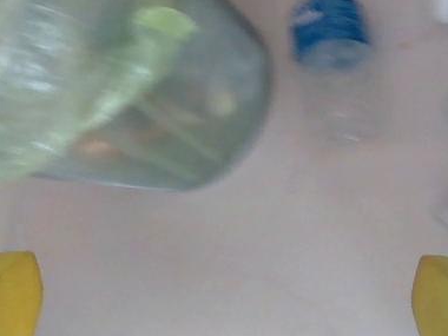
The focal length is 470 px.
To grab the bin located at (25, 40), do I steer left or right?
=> Going by the photo, left.
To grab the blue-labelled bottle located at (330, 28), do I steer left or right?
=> Going by the photo, right.
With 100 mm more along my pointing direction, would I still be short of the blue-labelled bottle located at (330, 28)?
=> Yep.
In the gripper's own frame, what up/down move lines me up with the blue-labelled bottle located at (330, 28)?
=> Go 3.7 cm down.
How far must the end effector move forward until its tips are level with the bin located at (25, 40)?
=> Close to 12.5 cm.
